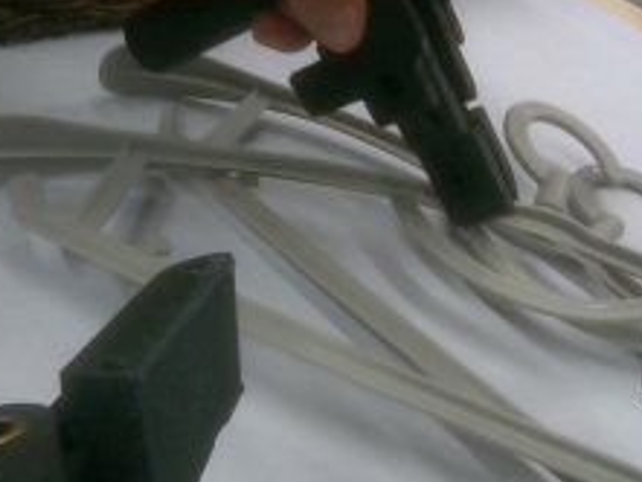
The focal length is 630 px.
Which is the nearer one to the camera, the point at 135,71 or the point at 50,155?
the point at 50,155

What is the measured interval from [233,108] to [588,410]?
207 millimetres

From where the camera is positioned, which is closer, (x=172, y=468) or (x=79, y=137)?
(x=172, y=468)

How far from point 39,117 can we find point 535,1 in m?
0.365

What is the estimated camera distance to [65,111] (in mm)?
292

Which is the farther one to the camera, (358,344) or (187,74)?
(187,74)

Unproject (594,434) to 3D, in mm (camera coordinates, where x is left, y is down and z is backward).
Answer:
(-90, 64, -199)

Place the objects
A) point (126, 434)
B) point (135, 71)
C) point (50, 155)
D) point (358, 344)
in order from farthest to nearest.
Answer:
point (135, 71), point (50, 155), point (358, 344), point (126, 434)

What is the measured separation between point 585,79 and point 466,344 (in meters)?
0.241

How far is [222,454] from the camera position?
182 mm

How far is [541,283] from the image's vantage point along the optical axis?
0.804ft

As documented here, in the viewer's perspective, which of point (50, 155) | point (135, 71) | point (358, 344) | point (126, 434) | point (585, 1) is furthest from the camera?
point (585, 1)

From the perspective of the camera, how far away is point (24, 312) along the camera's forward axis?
212mm

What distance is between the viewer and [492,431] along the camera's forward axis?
0.621 feet

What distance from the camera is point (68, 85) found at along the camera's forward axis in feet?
1.008

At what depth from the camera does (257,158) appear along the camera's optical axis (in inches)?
10.54

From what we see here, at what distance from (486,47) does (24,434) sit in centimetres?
38.8

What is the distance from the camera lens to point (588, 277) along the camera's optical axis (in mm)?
252

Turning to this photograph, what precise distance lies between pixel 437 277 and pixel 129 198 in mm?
124

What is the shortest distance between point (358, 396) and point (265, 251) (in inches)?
2.79

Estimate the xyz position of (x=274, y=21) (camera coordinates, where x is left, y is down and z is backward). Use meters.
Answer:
(0.014, -0.070, -0.206)

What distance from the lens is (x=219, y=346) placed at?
0.292ft

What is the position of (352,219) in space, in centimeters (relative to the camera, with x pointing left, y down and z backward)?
(-1.4, -0.9, -26.3)
